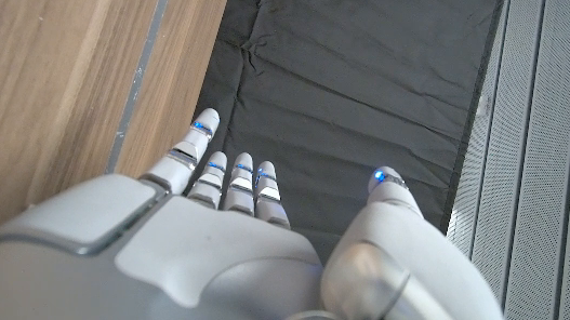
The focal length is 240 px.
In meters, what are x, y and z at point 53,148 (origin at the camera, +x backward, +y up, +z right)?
(-0.162, 0.007, -0.157)

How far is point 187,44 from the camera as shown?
1.173 ft

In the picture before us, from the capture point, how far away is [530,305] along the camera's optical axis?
1142mm

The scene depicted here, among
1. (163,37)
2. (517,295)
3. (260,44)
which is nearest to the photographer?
(163,37)

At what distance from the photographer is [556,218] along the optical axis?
1.13 metres

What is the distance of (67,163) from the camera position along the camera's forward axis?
0.18m

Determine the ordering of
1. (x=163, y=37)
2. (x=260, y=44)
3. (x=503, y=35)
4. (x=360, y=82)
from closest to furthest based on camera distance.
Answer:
(x=163, y=37) < (x=260, y=44) < (x=360, y=82) < (x=503, y=35)

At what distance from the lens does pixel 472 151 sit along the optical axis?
1.61 metres

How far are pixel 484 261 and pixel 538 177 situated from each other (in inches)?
19.49

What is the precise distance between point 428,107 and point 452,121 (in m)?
0.10

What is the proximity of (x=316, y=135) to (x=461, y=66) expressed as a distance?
563 mm

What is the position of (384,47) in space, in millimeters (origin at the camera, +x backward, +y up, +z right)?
(-735, 325, 309)

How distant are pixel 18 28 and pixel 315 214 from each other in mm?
645

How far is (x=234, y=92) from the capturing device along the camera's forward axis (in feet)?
2.00

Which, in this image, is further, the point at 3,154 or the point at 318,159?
the point at 318,159

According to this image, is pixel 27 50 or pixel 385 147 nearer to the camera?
pixel 27 50

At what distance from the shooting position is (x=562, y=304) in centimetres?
104.5

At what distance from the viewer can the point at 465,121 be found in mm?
808

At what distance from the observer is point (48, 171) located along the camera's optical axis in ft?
0.53

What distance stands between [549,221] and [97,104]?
174.1 cm

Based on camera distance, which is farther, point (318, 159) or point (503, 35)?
point (503, 35)

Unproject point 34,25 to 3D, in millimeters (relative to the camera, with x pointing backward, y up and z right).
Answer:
(-126, 66, -133)

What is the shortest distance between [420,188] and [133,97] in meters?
0.81
